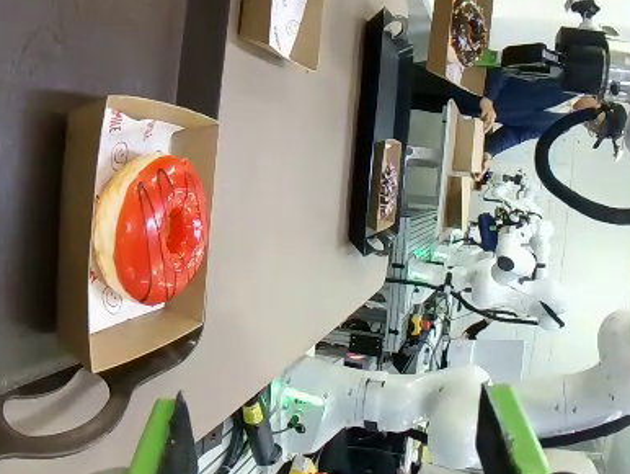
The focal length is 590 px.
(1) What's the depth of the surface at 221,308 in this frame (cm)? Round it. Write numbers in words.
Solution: fifty-three centimetres
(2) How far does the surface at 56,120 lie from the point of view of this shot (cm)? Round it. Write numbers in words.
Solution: thirty centimetres
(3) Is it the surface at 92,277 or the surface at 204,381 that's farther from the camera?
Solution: the surface at 204,381
